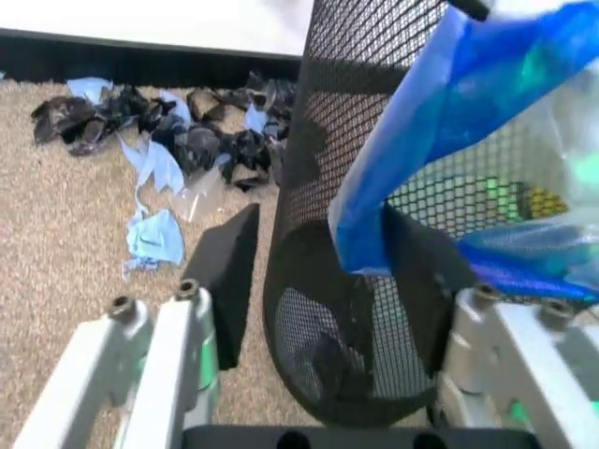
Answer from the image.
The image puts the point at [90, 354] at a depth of 7cm.
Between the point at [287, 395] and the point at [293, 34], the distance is 40cm.
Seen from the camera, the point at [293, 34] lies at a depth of 49cm.
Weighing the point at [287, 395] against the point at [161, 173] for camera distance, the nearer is the point at [287, 395].
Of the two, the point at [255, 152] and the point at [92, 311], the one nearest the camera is the point at [92, 311].
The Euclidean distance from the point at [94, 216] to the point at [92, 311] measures 8cm.
